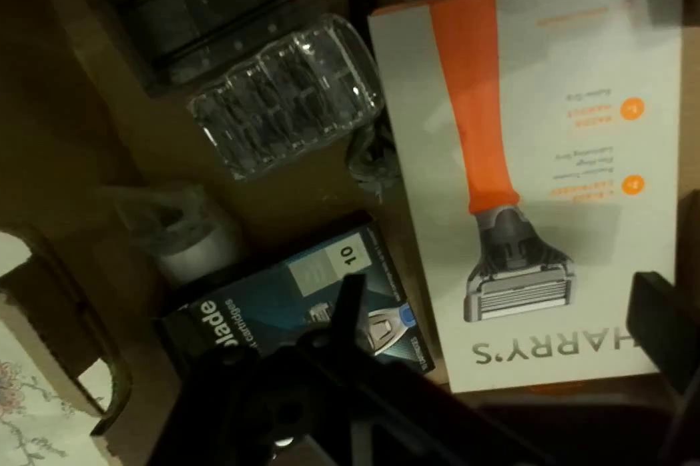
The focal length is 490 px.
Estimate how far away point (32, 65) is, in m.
0.20
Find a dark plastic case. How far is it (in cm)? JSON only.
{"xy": [206, 33], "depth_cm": 20.7}
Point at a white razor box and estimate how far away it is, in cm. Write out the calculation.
Position in the image: (547, 139)
Edge pixels: (407, 196), (678, 170)
Size in the image = √((678 - 407)² + (196 - 170)²) = 272 px
Actual size ≈ 11.2 cm
Distance from the camera = focal length · actual size / size in the image = 490 · 11.2 / 272 = 20.2 cm
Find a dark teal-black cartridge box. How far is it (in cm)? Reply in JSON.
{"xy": [312, 273], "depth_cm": 23.5}
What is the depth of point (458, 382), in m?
0.26
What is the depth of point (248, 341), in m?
0.23
